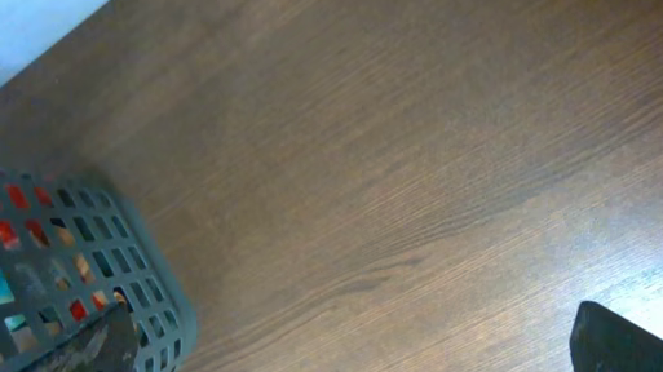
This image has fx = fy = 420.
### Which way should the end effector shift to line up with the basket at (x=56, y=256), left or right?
Going by the photo, left.

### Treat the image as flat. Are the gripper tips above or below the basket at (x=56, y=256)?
In the image, the gripper tips are below the basket at (x=56, y=256).

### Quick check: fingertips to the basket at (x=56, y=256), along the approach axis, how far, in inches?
About 7.6 inches, forward only.

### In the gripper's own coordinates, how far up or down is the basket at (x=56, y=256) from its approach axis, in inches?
Move 4.9 inches down.

